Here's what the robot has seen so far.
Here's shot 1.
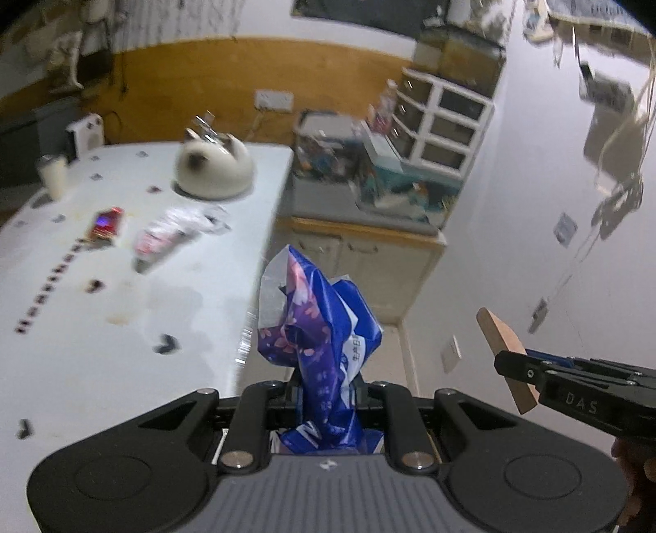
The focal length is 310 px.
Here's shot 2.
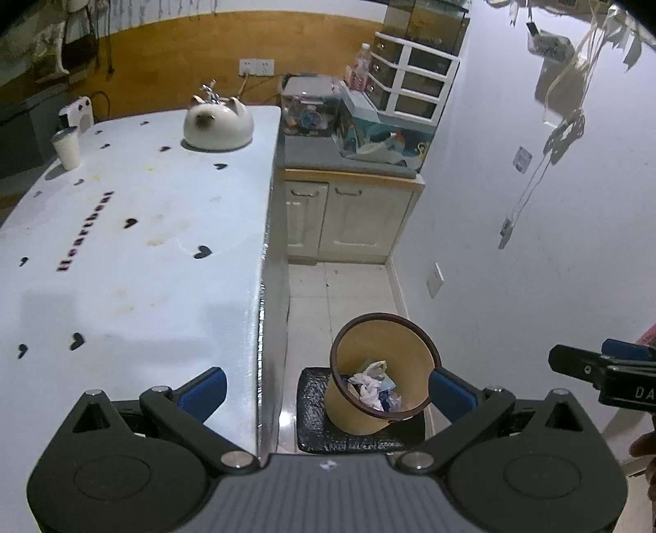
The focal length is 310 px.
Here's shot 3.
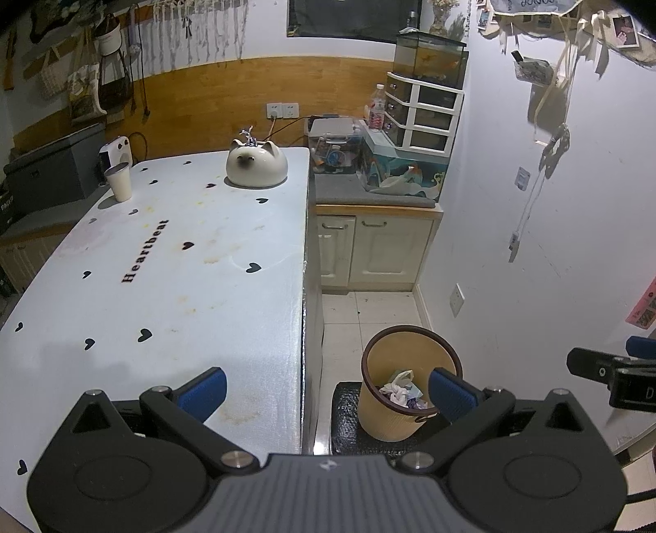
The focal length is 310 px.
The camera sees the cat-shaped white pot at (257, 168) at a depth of 72.3 cm.
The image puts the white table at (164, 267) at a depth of 53.7 cm.
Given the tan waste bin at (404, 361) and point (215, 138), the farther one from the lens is point (215, 138).
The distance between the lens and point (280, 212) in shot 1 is 57.5 cm.
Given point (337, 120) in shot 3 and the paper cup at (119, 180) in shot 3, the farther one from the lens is point (337, 120) in shot 3.
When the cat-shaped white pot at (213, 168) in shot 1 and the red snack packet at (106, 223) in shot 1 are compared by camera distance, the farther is the cat-shaped white pot.
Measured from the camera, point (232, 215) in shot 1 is 51.2 cm away.
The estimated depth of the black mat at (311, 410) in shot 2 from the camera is 81.0 cm.
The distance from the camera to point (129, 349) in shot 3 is 40.1 cm.
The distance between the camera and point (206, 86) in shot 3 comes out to 124.3 cm.
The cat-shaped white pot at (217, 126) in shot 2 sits 55.7 cm from the camera.
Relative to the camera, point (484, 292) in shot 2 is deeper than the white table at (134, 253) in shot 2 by 36.2 cm.
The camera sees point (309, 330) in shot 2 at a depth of 124.1 cm.
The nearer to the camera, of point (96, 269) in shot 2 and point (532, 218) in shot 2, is point (96, 269) in shot 2.
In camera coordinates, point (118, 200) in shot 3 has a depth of 73.5 cm.
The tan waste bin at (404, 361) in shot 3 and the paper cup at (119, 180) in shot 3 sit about 98.1 cm from each other.
